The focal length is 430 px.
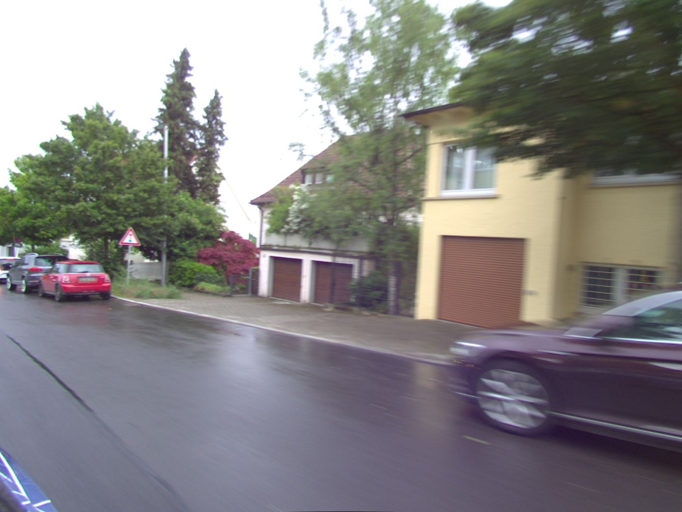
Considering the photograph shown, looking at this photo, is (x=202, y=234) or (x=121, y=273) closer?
(x=121, y=273)

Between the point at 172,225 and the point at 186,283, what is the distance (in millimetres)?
3126

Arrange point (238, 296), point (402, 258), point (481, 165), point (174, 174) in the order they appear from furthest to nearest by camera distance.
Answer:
point (174, 174)
point (238, 296)
point (402, 258)
point (481, 165)

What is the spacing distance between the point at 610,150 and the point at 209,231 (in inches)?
812

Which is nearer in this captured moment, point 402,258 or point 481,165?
point 481,165

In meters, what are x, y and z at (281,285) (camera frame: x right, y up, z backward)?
(-2.79, -1.35, -19.90)

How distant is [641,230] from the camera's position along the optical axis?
929 centimetres

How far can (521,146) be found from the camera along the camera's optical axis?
6.51m

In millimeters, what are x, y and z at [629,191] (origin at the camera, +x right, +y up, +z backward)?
(6438, 1388, -9439)

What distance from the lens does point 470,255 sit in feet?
36.7

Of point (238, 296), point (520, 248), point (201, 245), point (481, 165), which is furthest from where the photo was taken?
point (201, 245)

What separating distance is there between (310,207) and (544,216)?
7.51 metres

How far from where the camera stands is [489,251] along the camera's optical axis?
35.5 feet

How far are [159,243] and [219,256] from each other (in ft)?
11.5

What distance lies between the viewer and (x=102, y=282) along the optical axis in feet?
50.9

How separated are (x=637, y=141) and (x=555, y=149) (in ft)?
3.54

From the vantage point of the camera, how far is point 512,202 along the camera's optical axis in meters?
10.3

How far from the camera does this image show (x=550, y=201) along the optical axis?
9696 millimetres

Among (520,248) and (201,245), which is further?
(201,245)

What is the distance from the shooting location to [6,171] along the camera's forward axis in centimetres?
2825

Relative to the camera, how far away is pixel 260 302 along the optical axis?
17.7 metres

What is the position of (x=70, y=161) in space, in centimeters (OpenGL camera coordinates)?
(-1210, 408, -1910)

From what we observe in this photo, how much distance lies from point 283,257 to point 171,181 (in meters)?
9.86
